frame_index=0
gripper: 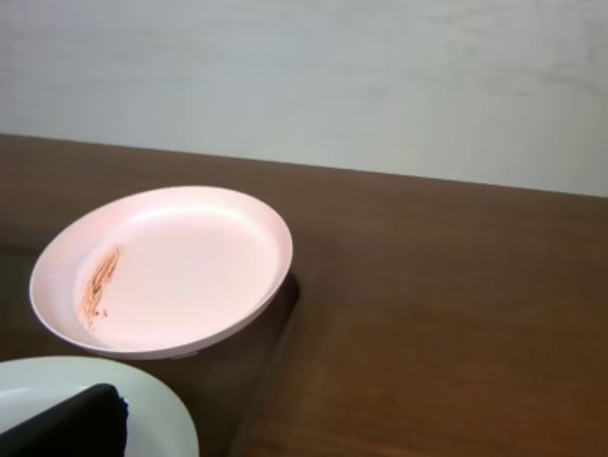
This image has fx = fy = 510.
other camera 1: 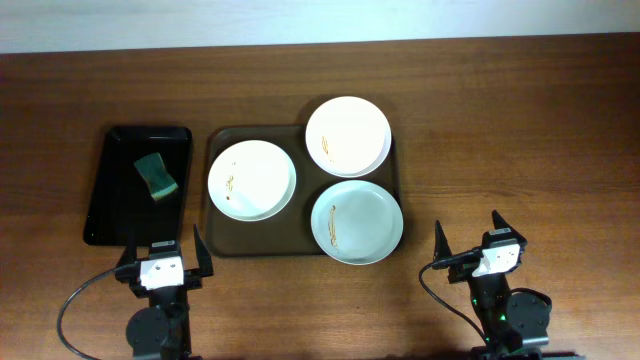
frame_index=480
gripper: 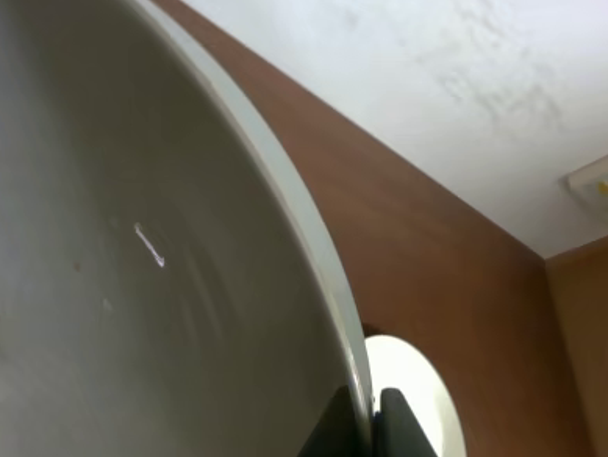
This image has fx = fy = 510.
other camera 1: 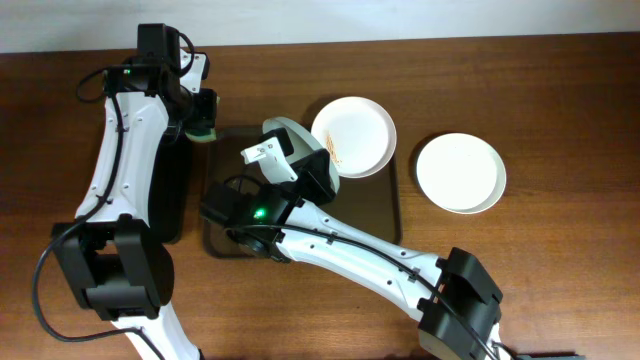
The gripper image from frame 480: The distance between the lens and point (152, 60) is eleven centimetres.
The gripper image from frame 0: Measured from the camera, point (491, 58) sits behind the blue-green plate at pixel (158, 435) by twenty-five centimetres.
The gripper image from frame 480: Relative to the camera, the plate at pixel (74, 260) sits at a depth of fifteen centimetres.
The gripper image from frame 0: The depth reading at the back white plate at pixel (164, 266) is forty-three centimetres.
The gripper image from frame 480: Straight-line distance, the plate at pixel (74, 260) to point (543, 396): seventy-one centimetres.
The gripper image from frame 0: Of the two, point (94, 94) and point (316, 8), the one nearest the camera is point (316, 8).
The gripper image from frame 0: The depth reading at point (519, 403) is thirty-one centimetres.
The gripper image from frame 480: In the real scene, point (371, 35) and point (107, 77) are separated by forty-four centimetres, point to point.
